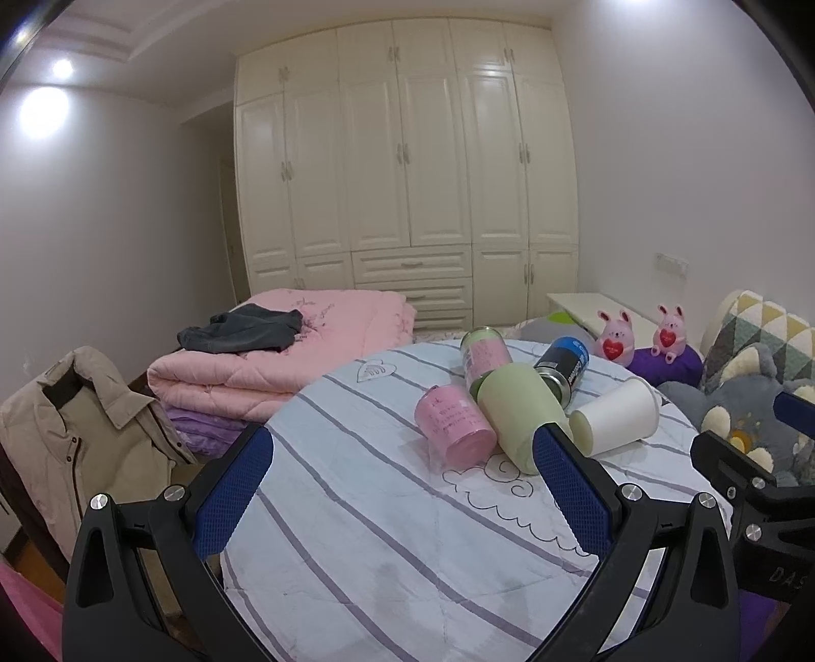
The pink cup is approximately 56 millimeters in width.
